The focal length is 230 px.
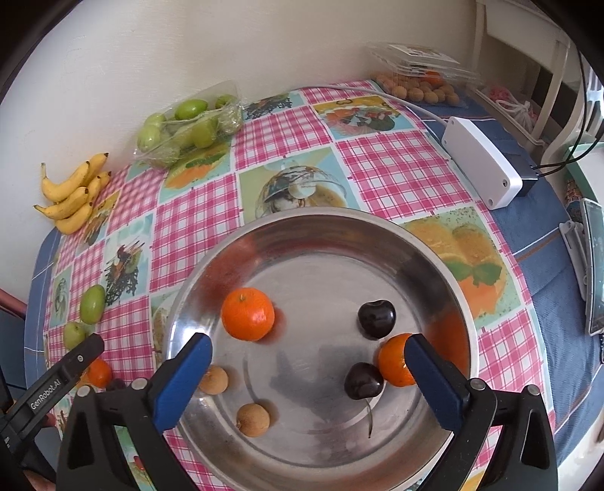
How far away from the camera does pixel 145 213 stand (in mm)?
266

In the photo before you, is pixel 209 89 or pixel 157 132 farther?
pixel 209 89

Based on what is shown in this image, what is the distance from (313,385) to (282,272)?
9.6cm

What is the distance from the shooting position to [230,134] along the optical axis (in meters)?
0.292

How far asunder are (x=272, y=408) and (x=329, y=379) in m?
0.052

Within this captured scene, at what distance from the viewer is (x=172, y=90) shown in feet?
0.887

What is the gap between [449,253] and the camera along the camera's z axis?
18.1 centimetres

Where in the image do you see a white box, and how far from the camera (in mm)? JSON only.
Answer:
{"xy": [481, 161], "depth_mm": 177}

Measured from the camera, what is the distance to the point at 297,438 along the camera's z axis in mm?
144

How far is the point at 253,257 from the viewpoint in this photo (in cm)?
19.3

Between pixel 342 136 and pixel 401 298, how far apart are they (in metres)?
0.207

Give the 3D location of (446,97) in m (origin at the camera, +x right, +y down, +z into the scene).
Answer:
(0.239, -0.289, 0.264)

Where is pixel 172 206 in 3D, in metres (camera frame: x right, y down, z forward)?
(-0.174, -0.078, 0.259)

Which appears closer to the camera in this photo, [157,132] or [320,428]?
[320,428]

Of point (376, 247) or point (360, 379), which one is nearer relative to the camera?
point (360, 379)

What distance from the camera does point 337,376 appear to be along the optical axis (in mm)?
160

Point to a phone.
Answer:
(594, 264)

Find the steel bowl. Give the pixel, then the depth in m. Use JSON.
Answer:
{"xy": [321, 217], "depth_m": 0.179}

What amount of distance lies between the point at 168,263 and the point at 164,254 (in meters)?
0.016

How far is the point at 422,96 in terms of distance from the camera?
0.875 ft
